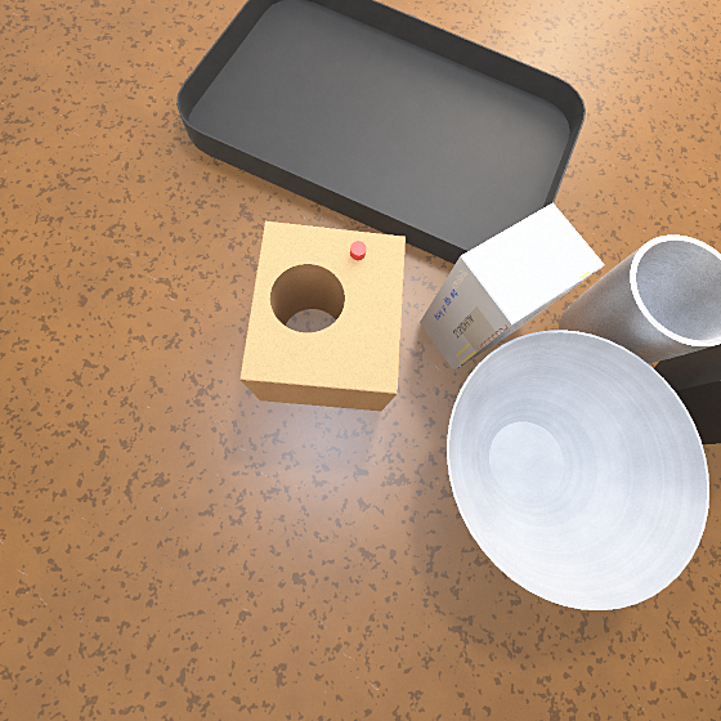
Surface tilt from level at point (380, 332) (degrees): 0
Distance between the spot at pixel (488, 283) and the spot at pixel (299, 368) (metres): 0.115
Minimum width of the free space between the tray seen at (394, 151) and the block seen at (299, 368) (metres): 0.042
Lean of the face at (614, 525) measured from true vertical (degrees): 38
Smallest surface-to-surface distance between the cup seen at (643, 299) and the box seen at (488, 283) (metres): 0.027
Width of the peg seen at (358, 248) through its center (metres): 0.010
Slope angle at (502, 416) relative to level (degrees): 46
